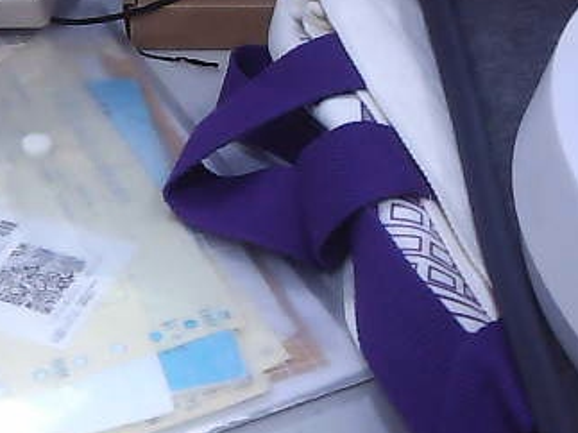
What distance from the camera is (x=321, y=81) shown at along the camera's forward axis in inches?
12.20

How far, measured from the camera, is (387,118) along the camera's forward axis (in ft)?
0.971

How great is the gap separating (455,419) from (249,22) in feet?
0.931

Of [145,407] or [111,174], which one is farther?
[111,174]

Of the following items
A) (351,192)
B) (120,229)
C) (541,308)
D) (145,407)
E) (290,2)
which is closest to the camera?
(541,308)

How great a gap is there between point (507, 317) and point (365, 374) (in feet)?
0.182

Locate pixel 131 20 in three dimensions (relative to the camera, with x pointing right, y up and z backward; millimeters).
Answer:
(-87, 108, -444)

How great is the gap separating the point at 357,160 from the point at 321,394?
0.261ft

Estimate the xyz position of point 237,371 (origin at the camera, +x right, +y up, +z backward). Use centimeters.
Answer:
(-1.7, -5.0, -26.2)

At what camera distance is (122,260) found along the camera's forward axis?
0.294 meters

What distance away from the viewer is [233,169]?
345mm

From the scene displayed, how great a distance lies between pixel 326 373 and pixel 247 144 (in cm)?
11.8

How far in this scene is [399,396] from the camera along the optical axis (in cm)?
25.2

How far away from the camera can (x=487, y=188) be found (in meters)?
0.262

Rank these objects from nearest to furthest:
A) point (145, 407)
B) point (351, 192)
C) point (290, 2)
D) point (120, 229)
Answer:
point (145, 407), point (351, 192), point (120, 229), point (290, 2)

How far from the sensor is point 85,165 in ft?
1.118

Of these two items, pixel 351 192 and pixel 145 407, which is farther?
pixel 351 192

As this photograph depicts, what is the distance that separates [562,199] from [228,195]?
14.0cm

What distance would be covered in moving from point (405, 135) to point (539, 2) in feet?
0.255

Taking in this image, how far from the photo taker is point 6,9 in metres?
0.423

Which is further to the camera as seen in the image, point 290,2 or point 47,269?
point 290,2

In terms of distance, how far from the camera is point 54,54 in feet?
1.387

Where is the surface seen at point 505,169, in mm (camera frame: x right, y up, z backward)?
(67, 15, -260)
